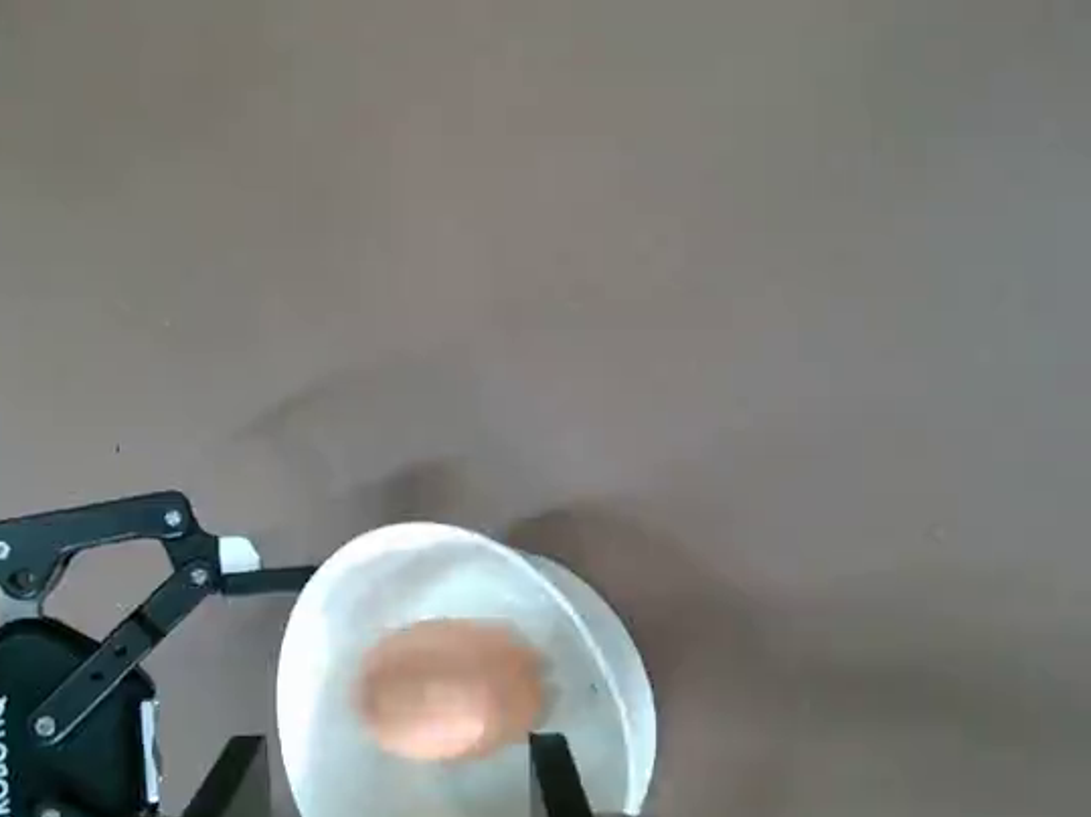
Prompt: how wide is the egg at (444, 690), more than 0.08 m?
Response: no

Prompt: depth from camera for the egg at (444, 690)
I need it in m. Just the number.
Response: 0.215

